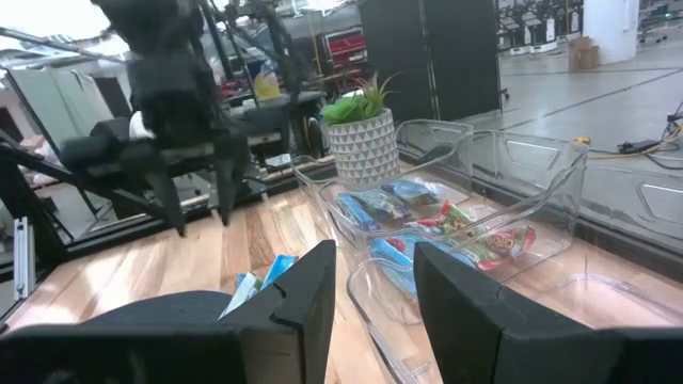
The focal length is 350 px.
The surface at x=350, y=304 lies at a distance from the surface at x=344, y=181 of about 0.366 m.
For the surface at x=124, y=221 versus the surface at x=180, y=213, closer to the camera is the surface at x=180, y=213.
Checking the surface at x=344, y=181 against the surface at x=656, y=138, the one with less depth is the surface at x=344, y=181.
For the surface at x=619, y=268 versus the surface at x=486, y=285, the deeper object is the surface at x=619, y=268.
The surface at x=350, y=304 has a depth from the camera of 0.369 m.
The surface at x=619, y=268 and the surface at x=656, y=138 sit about 2.788 m from each other.
